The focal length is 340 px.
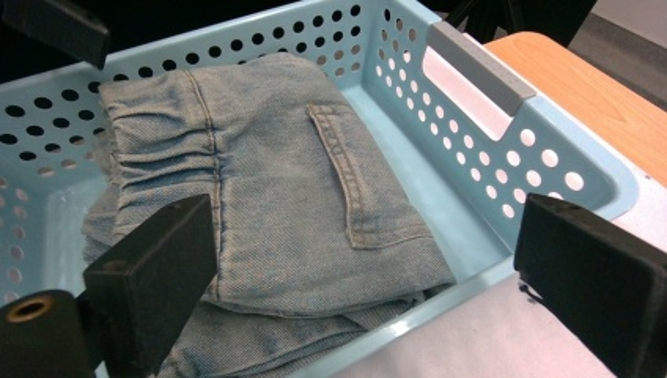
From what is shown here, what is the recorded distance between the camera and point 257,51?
23.3 centimetres

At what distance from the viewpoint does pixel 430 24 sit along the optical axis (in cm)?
20.9

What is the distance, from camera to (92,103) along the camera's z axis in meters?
0.211

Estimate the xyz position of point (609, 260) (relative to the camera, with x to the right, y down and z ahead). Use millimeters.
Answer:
(53, 14, 65)

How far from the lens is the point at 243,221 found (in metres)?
0.151

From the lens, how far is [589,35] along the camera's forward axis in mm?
1364

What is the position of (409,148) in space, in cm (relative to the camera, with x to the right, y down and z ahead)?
(5.8, -3.1, 25.6)

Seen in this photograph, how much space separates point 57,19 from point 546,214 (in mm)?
205

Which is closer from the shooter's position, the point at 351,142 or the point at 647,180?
the point at 351,142

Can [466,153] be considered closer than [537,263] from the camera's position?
No

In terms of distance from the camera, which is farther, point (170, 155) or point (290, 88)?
point (290, 88)

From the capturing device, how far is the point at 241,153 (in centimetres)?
17.8

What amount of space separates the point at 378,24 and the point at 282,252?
19.1 centimetres

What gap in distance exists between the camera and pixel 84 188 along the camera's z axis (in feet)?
0.798

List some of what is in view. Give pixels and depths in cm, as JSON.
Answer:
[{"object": "jeans", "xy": [269, 175], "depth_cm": 17.5}, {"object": "grey handle", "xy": [474, 66], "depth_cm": 18.9}]

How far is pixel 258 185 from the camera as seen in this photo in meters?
0.167

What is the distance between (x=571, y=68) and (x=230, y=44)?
326 millimetres

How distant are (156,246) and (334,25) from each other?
8.80 inches
